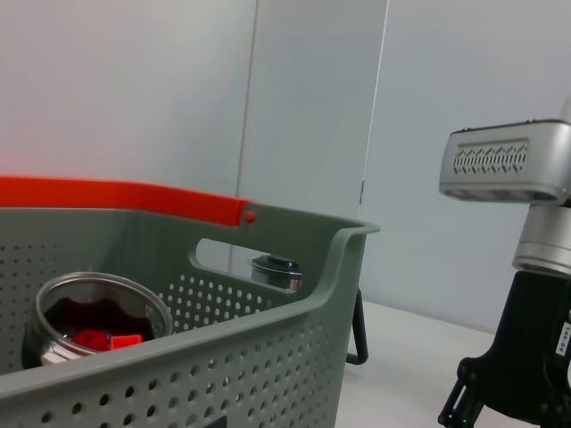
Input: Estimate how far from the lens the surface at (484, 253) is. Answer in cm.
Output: The camera is 87.0 cm from the surface at (484, 253).
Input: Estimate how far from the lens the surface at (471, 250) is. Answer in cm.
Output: The camera is 88.0 cm from the surface at (471, 250).
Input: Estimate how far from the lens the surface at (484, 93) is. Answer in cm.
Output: The camera is 86.0 cm from the surface at (484, 93).
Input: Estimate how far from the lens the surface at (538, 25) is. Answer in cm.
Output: The camera is 81.6 cm from the surface at (538, 25).
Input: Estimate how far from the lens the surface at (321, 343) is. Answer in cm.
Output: The camera is 30.7 cm from the surface at (321, 343).
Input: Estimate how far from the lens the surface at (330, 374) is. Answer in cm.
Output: The camera is 32.4 cm from the surface at (330, 374).
